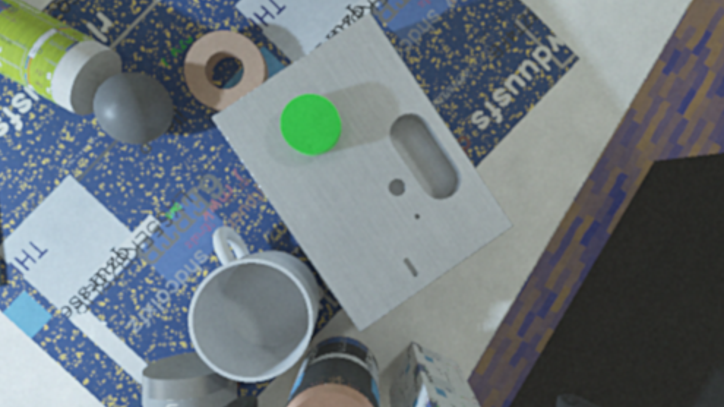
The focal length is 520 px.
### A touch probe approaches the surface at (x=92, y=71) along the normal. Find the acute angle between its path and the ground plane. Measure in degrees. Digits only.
0

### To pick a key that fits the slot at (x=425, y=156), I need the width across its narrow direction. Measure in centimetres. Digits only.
3.1

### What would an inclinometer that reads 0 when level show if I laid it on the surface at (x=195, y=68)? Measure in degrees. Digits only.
0

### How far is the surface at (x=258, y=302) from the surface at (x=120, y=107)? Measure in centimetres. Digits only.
18.8

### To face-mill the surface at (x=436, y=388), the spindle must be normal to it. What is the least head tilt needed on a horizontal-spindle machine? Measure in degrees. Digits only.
0

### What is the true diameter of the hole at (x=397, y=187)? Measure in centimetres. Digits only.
1.3

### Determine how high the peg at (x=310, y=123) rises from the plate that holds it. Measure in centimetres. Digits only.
1.9

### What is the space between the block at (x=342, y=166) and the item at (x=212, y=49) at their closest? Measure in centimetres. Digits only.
0.8

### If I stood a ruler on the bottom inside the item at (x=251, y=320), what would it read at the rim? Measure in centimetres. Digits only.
7.1

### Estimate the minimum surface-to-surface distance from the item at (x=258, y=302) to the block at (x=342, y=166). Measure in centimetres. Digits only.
1.4

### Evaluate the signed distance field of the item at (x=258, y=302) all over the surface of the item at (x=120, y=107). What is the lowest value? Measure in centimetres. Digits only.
9.0

